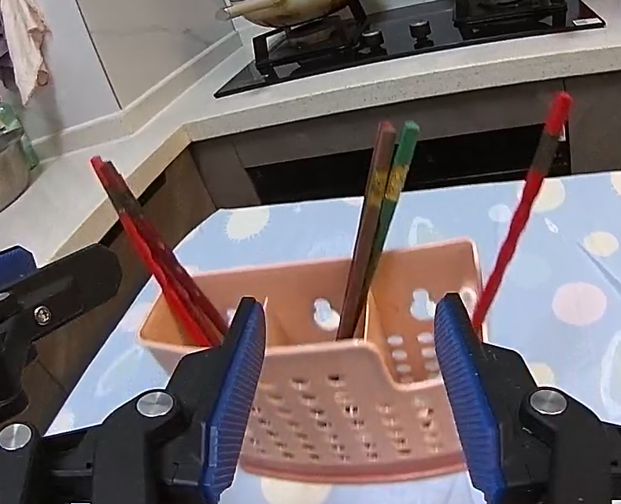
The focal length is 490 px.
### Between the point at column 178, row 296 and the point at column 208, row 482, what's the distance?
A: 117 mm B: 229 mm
B: 229 mm

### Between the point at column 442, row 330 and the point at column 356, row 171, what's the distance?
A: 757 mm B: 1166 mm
A: 757 mm

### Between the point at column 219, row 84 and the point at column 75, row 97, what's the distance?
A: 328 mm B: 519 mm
A: 328 mm

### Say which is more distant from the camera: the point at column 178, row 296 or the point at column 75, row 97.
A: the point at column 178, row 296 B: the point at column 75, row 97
B: the point at column 75, row 97

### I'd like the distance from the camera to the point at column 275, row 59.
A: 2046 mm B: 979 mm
B: 979 mm

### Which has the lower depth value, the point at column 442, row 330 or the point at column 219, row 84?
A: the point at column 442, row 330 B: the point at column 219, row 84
A: the point at column 442, row 330

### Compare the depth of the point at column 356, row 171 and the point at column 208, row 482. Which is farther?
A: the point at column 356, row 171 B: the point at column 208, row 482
A: the point at column 356, row 171

